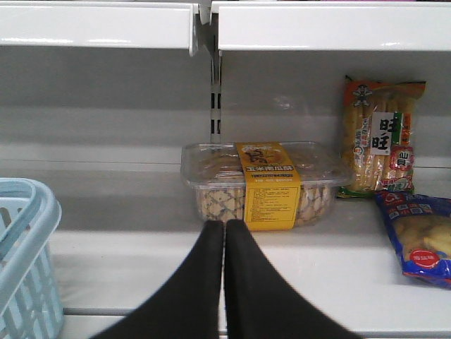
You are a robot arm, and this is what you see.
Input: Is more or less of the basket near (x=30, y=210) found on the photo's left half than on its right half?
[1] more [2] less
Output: [1] more
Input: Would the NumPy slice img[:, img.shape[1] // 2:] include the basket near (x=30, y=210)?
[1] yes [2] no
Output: [2] no
